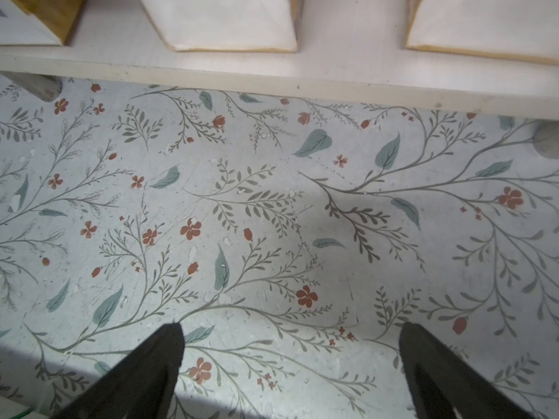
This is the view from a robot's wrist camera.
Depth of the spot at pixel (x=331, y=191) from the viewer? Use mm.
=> 188 mm
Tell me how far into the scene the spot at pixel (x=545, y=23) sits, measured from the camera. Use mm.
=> 100 mm
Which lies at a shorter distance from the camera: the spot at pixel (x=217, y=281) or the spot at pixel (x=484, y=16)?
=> the spot at pixel (x=484, y=16)
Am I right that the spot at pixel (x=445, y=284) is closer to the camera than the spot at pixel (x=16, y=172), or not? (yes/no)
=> yes
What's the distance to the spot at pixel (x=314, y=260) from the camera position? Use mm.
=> 177 mm
